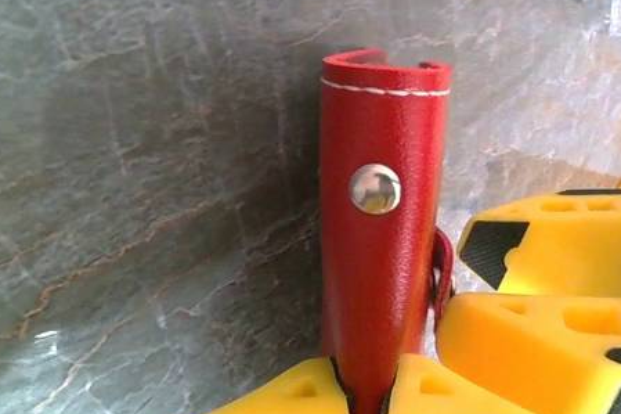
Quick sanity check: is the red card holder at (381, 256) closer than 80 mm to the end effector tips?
Yes

